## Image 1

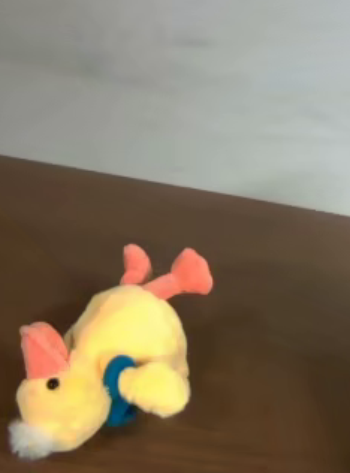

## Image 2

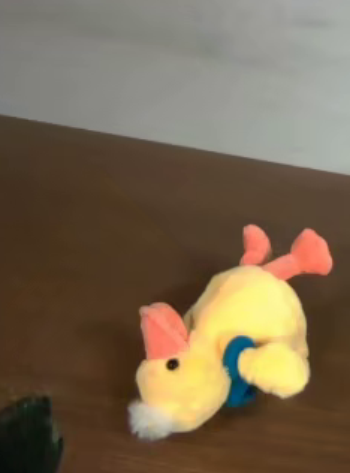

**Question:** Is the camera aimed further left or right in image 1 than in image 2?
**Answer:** right

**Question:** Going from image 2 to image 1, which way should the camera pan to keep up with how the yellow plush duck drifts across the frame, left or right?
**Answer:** left

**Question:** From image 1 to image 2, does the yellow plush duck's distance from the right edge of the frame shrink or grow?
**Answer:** shrink

